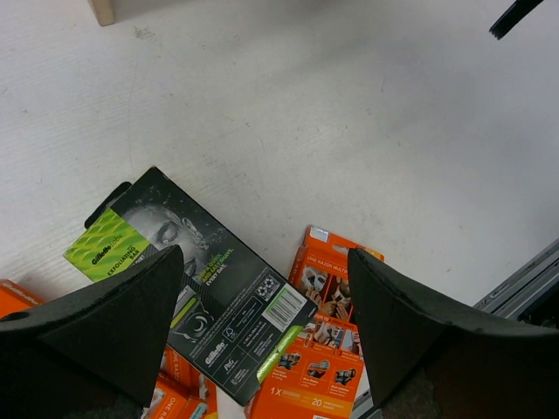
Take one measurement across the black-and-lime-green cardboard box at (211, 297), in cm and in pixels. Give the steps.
Real size ≈ 17.8 cm
Edges: (106, 209), (280, 355)
Size in the image = sqrt((280 - 106)^2 + (355 - 209)^2) = 227 px
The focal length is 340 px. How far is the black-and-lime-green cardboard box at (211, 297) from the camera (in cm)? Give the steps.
Distance = focal length * real size / size in the image = 340 * 17.8 / 227 = 26.7 cm
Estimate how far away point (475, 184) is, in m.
0.44
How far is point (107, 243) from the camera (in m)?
0.26
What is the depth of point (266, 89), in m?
0.37
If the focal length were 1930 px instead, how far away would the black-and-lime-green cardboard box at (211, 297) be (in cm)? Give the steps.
Distance = focal length * real size / size in the image = 1930 * 17.8 / 227 = 151.3 cm
